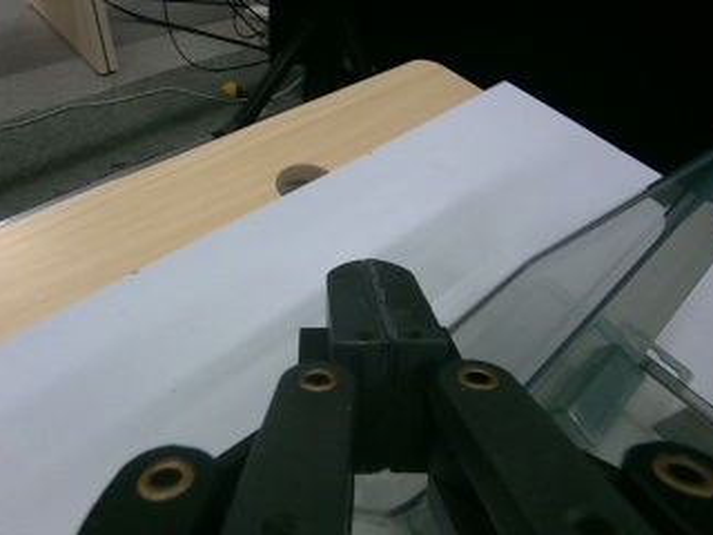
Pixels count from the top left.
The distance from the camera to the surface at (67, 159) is 114.2 centimeters.
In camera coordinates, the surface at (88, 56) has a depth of 134.2 centimeters.
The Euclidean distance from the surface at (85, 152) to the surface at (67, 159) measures 4.5 centimeters.
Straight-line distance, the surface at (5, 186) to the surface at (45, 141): 17.4 centimeters.
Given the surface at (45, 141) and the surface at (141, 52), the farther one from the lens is the surface at (141, 52).
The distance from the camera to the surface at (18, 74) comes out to 130.4 centimeters.
